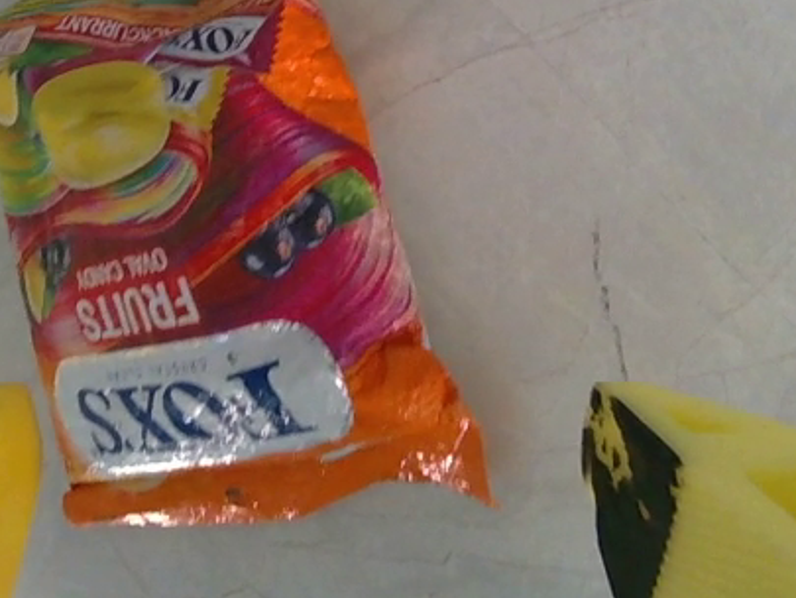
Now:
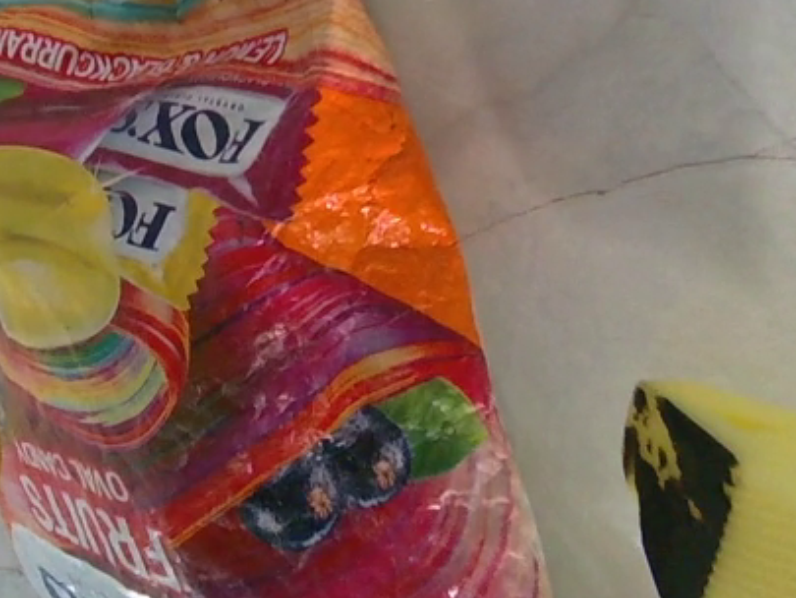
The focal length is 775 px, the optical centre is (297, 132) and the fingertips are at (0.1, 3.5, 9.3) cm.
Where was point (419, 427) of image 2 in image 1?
[340, 196]
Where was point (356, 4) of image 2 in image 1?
out of view
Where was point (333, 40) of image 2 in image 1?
out of view
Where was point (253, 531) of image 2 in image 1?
[245, 268]
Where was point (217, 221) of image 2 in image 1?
[228, 78]
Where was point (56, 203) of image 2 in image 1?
[129, 88]
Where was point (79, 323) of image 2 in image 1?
[141, 155]
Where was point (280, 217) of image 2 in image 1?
[263, 71]
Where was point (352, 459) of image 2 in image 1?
[303, 220]
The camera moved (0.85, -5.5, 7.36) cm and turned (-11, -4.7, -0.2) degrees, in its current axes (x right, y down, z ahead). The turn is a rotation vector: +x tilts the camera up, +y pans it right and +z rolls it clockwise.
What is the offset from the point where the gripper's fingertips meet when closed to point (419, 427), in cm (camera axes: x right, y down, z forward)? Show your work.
In image 1: (340, 196)
Lens distortion: small
With the camera's turn undone = (340, 196) rotated by (11, 4.7, 0.2) degrees = (405, 47)
Parallax in y = 47 − 427 = -380 px
Pixels from centre = 47 − 132 = -85 px
Depth = (focal length × move down − pixels from centre × move ahead) / parallax = (775 × (-5.5) − (-85) × 7.36) / (-380) = (-4262.5 − (-625.6)) / (-380) = -3636.9 / (-380) = 9.6 cm
Right of the camera = (x − centre x) × depth / focal length = (419 − 297) × 9.6 / 775 = 1.5 cm
Down from the camera = (y − centre y) × depth / focal length = (427 − 132) × 9.6 / 775 = 3.7 cm
Offset = (right, down, depth) − fingertips = (1.5, 3.7, 9.6) − (0.1, 3.5, 9.3) = (1.4, 0.2, 0.3) cm
Between the fingers? yes
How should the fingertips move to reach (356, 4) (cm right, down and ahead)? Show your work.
In image 1: out of view, so can't triangulate
Estimated depth ≈ 9.1 cm
Right of the camera = (x − centre x) × depth / focal length = (356 − 297) × 9.1 / 775 = 0.7 cm
Down from the camera = (y − centre y) × depth / focal length = (4 − 132) × 9.1 / 775 = -1.5 cm
Offset = (right, down, depth) − fingertips = (0.7, -1.5, 9.1) − (0.1, 3.5, 9.3) = (0.6, -5.0, -0.2) cm
Between the fingers? no
